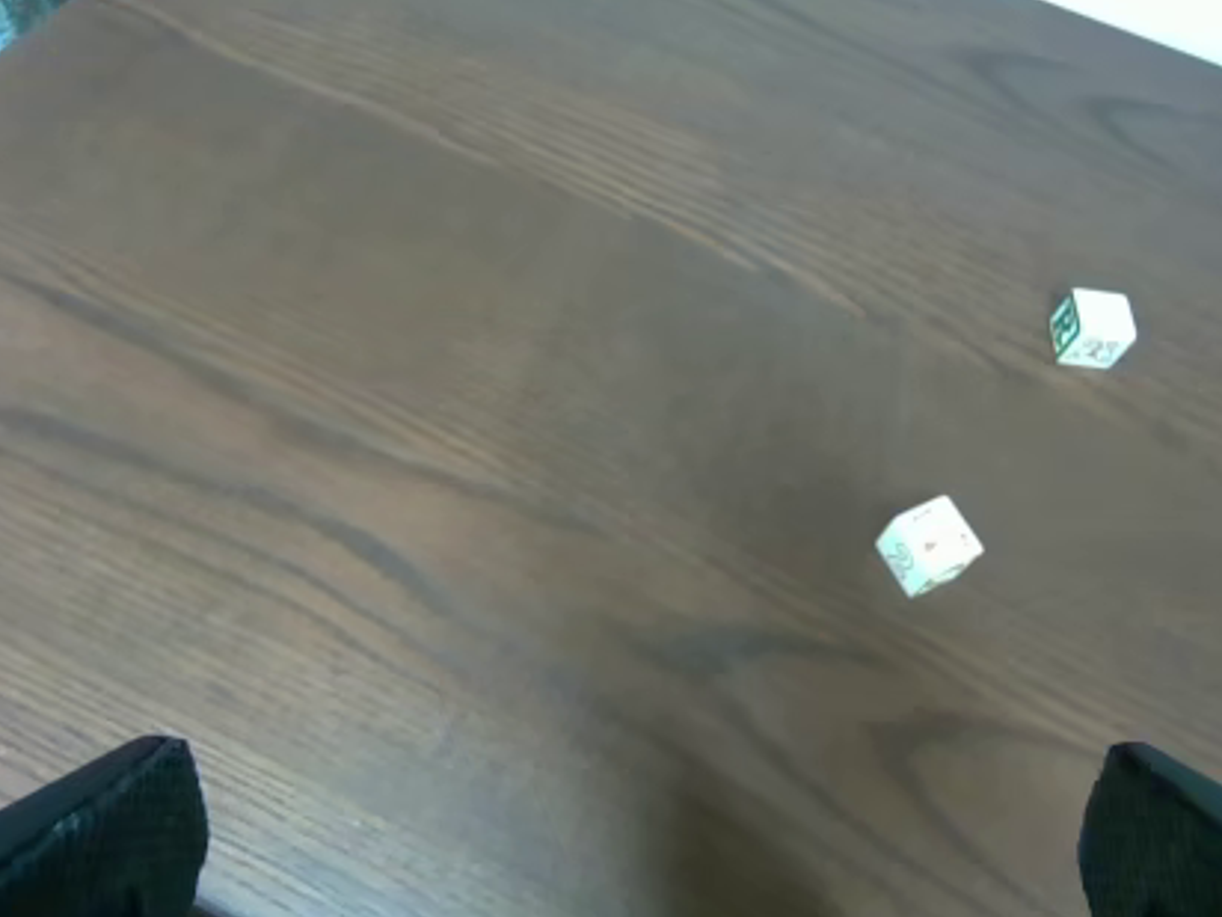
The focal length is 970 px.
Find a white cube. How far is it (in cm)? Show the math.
Location: (929, 547)
Opposite edges: (890, 569), (965, 521)
Apparent size = √((965 − 890)² + (569 − 521)²) = 89 px
Actual size ≈ 4.0 cm
Distance from the camera = focal length × actual size ÷ apparent size = 970 × 4.0 ÷ 89 = 43.6 cm
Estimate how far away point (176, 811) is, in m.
0.092
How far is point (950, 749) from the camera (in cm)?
40.8
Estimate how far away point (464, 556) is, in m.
0.427
